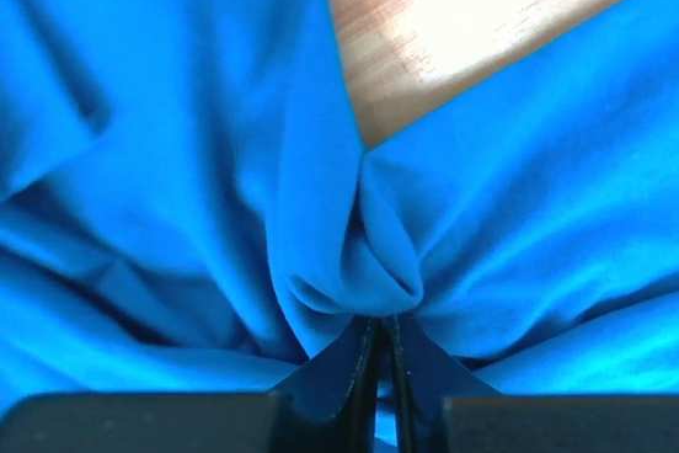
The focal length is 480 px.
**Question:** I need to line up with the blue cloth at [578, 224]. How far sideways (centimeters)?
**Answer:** right: 5.2 cm

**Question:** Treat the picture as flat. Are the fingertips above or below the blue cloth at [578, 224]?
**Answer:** below

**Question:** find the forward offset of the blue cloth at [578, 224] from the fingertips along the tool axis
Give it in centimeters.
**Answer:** 0.6 cm

